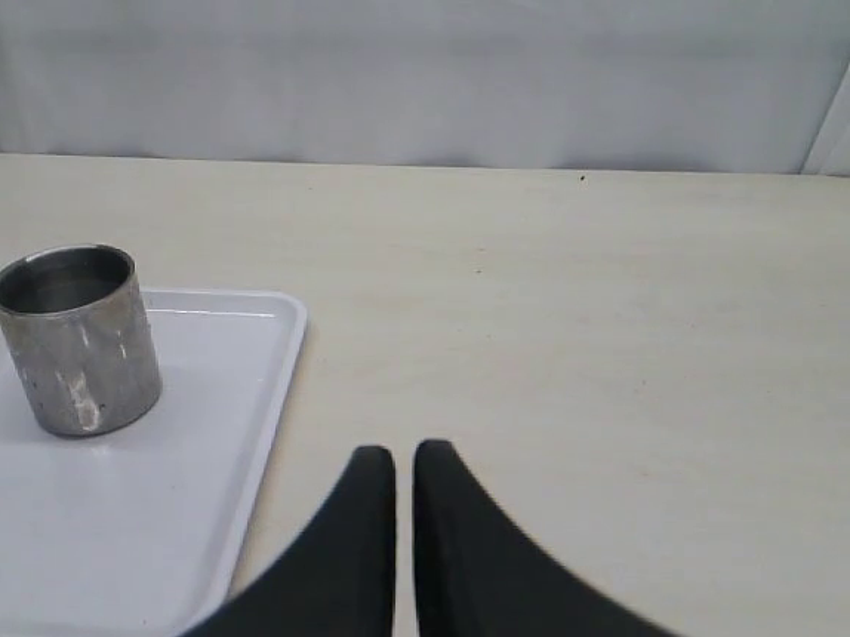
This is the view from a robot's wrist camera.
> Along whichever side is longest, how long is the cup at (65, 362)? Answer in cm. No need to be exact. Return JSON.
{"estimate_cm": 11}
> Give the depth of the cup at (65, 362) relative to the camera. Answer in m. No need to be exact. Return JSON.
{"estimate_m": 0.37}
